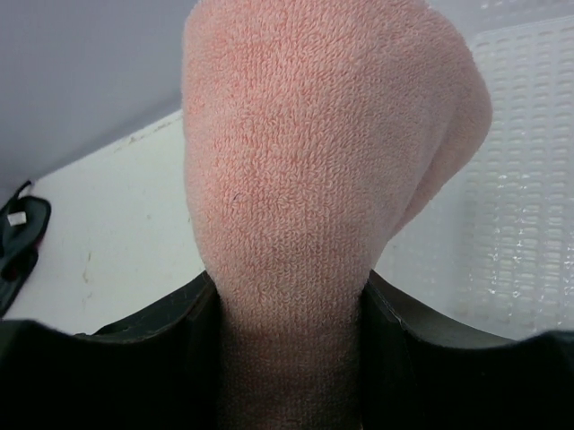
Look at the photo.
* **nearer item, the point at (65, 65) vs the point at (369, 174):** the point at (369, 174)
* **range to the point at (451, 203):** 32 cm
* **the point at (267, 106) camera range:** 9 cm
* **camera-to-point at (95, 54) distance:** 44 cm
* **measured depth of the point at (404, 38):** 9 cm
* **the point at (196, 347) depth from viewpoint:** 8 cm
